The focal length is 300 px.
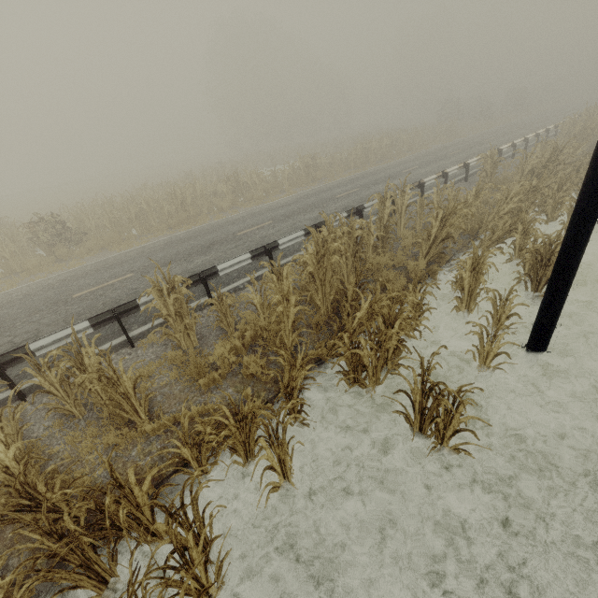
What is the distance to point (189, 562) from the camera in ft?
8.98

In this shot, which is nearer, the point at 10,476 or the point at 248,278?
the point at 10,476

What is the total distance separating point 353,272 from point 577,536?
5.77 meters

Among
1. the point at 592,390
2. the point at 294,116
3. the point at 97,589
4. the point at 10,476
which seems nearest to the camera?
the point at 97,589

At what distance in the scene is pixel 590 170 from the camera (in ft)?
12.3

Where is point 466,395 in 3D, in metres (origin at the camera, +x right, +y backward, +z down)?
(2.85, -5.09, 1.64)

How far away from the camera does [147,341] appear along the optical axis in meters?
6.75

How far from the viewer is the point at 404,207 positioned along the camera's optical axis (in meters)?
9.60

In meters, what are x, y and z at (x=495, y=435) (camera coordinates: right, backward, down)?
(2.91, -4.43, 2.03)

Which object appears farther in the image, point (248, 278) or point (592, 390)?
point (248, 278)

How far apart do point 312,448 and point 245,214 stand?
12661mm

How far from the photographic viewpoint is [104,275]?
1028 centimetres

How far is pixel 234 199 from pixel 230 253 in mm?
9283

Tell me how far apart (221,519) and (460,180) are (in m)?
16.8

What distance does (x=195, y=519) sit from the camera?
3.16m

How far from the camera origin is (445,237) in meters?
7.48

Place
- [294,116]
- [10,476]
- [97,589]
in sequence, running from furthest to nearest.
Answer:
[294,116]
[10,476]
[97,589]

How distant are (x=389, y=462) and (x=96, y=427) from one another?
184 inches

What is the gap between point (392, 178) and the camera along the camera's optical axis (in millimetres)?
16781

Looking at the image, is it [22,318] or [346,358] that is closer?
[346,358]

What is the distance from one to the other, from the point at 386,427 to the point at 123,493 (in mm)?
3610
